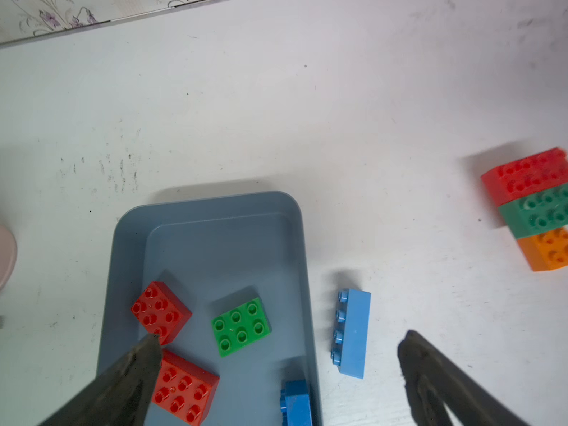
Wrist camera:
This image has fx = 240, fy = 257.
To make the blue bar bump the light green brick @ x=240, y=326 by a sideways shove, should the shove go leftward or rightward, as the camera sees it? leftward
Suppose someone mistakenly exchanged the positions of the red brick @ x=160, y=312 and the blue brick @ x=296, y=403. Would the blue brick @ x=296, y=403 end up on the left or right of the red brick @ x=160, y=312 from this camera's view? left
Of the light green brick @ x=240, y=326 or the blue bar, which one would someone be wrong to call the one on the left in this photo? the blue bar
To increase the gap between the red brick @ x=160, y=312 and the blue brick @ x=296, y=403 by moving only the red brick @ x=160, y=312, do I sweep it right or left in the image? left
